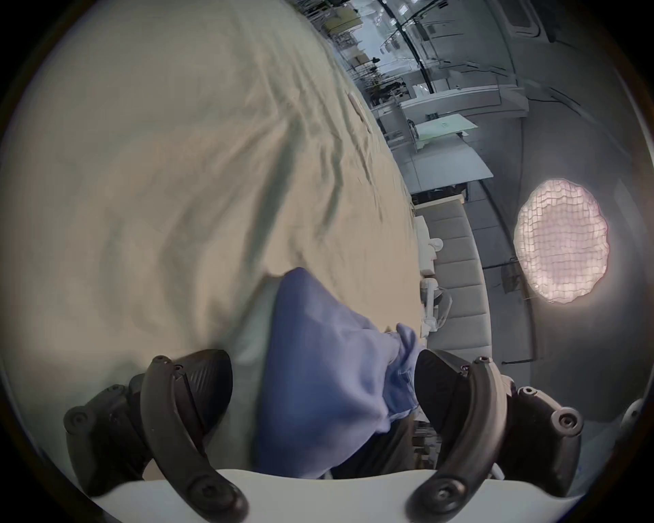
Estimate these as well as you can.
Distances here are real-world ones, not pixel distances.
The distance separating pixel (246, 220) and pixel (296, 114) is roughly 6.5 inches.
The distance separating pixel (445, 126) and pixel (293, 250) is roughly 183.9 inches.
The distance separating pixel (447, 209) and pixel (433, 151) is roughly 116.3 inches.
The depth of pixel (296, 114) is 7.2 inches.
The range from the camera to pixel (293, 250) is 5.7 inches.
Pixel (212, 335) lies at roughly 3.1 inches from the camera.
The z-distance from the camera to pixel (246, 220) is 4.4 inches.
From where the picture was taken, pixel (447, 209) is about 44.7 inches away.
